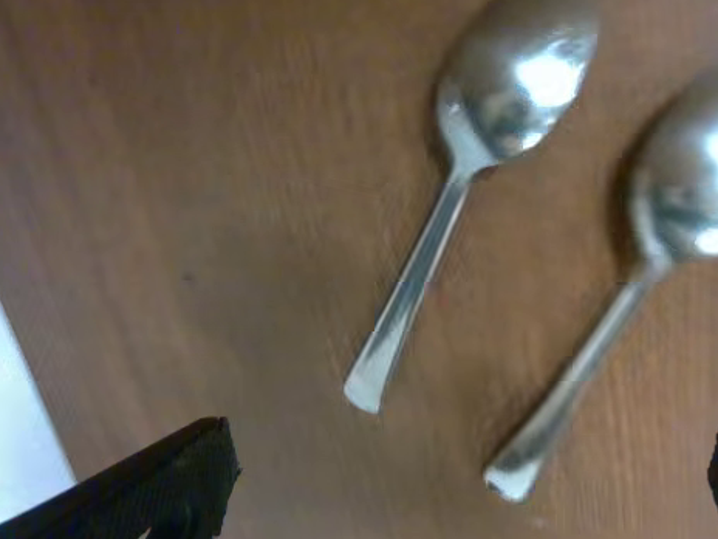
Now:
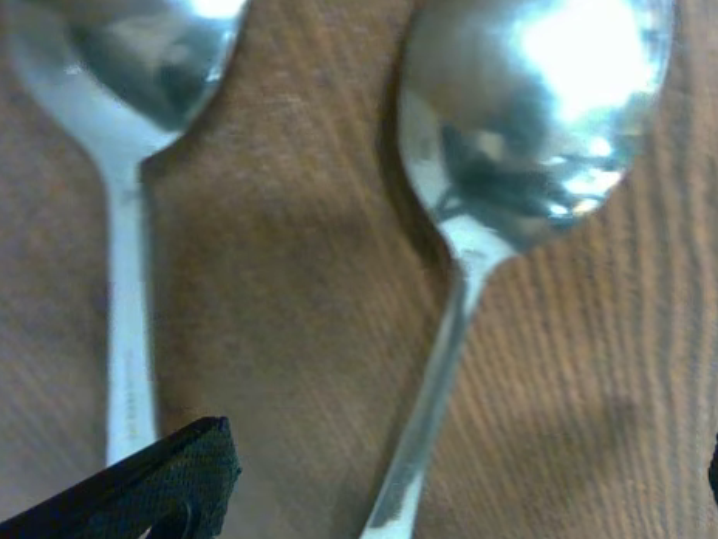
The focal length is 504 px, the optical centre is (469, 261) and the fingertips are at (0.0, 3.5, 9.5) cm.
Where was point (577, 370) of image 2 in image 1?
[697, 352]
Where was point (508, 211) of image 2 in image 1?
[681, 237]
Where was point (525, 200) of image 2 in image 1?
[692, 233]
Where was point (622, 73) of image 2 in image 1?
out of view
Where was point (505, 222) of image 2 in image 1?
[677, 242]
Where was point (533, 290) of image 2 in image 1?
[682, 292]
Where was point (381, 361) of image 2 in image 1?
[566, 318]
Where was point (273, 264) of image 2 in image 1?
[519, 244]
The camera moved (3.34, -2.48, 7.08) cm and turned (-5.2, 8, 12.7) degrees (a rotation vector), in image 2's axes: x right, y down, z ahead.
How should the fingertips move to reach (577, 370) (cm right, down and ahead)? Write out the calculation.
Match in image 1: (697, 352)
Lens distortion: small
Without the rotation = (697, 352) rotated by (5.2, -8, -12.7) degrees = (624, 261)
Shift in y = 261 − 370 = -109 px
Pixels from centre = 261 − 261 = 0 px
Depth = (focal length × move down − pixels from centre × move ahead) ÷ shift = (504 × (-2.48) − 0 × 7.08) ÷ (-109) = (-1249.92 − 0) ÷ (-109) = -1249.92 ÷ (-109) = 11.5 cm
Right of the camera = (x − centre x) × depth ÷ focal length = (577 − 469) × 11.5 ÷ 504 = 2.5 cm
Down from the camera = (y − centre y) × depth ÷ focal length = (370 − 261) × 11.5 ÷ 504 = 2.5 cm
From the fingertips = (right, down, depth) − fingertips = (2.5, 2.5, 11.5) − (0.0, 3.5, 9.5) = (2.5, -1.0, 2.0) cm
Between the fingers? no
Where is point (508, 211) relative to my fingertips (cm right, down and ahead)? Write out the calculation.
Match in image 1: (681, 237)
Lens distortion: small
Without the rotation = (681, 237) rotated by (5.2, -8, -12.7) degrees = (590, 156)
Shift in x = 590 − 508 = 82 px
Pixels from centre = 590 − 469 = 121 px
Depth = (focal length × move right − pixels from centre × move ahead) ÷ shift = (504 × 3.34 − 121 × 7.08) ÷ 82 = (1683.36 − 856.68) ÷ 82 = 826.68 ÷ 82 = 10.1 cm
Right of the camera = (x − centre x) × depth ÷ focal length = (508 − 469) × 10.1 ÷ 504 = 0.8 cm
Down from the camera = (y − centre y) × depth ÷ focal length = (211 − 261) × 10.1 ÷ 504 = -1.0 cm
From the fingertips = (right, down, depth) − fingertips = (0.8, -1.0, 10.1) − (0.0, 3.5, 9.5) = (0.8, -4.5, 0.6) cm
Between the fingers? no
